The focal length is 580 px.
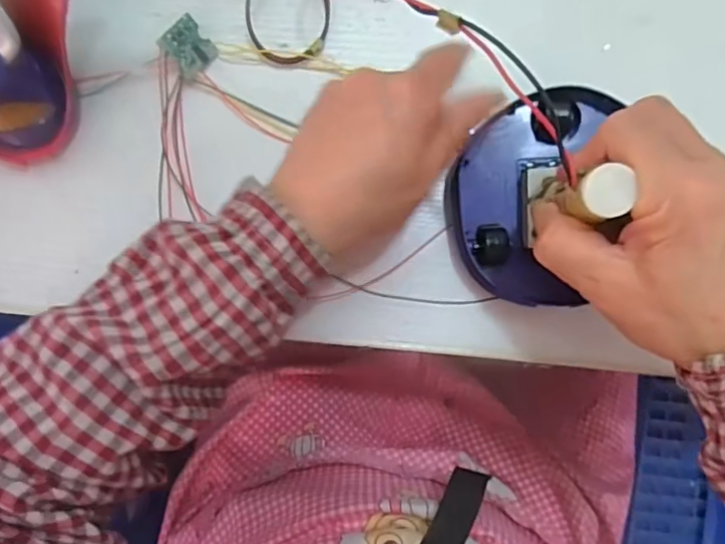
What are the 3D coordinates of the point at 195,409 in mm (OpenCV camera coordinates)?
(-79, 65, 263)

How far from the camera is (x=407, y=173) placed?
26.7cm

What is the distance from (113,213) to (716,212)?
29.0cm

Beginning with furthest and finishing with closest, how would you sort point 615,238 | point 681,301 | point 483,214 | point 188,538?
point 188,538, point 483,214, point 615,238, point 681,301

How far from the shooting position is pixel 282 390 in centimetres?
48.4

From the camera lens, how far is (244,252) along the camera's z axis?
0.813ft

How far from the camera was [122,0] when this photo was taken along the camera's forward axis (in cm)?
33.4

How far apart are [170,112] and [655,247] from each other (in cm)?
25.2

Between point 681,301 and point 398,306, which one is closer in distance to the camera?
point 681,301

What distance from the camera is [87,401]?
0.23 metres

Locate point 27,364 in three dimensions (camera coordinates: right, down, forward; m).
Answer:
(-0.147, 0.041, 0.241)

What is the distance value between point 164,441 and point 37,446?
2.03 inches

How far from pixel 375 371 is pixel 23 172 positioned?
31.3 cm

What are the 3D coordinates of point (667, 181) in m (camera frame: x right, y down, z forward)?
(0.113, -0.033, 0.226)

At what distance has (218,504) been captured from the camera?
0.43 meters

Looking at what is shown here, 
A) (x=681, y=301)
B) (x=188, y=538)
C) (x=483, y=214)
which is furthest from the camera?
(x=188, y=538)

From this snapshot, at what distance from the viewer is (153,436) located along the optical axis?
0.812ft

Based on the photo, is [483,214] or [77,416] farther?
[483,214]

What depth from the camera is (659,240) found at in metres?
0.23

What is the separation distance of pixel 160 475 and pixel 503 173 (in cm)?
23.6

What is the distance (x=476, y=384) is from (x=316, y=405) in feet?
0.48

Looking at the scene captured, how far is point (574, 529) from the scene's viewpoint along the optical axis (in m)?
0.46

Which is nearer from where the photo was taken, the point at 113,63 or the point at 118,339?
the point at 118,339
